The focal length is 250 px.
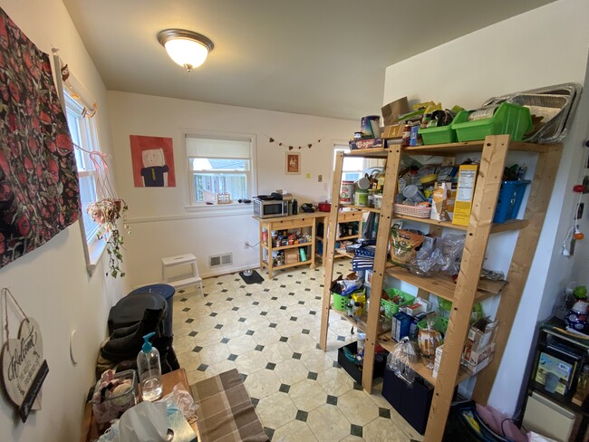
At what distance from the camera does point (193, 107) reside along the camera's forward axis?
3209 millimetres

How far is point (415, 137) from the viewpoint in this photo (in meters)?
1.39

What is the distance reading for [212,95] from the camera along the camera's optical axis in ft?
9.66

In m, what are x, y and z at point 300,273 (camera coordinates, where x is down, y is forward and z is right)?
(0.80, 3.82, 0.09)

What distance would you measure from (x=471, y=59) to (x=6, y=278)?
2.27 meters

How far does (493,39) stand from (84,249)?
2.55 m

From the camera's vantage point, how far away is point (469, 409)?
1.46 metres

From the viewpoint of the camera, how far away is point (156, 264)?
331 centimetres

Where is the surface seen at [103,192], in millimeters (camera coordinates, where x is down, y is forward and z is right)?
(-248, 2191, -1657)

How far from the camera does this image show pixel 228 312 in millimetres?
2811

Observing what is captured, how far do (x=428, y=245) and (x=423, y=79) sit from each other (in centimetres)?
116

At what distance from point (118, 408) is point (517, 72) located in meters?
2.42

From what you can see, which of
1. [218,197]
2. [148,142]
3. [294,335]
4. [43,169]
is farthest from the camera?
[218,197]

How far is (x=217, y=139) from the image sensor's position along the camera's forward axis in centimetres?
345

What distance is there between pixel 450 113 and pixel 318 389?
198cm

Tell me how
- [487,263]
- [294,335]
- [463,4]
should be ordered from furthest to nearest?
[294,335] → [487,263] → [463,4]

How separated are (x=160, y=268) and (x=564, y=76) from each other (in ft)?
12.9

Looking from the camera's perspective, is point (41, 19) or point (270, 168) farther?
point (270, 168)

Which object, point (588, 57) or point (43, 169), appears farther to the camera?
point (588, 57)

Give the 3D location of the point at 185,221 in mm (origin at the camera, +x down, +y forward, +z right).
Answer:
(6, 3402, -1473)

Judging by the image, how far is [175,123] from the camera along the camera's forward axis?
314 cm

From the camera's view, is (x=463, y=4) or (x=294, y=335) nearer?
(x=463, y=4)

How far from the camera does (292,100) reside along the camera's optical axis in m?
3.13
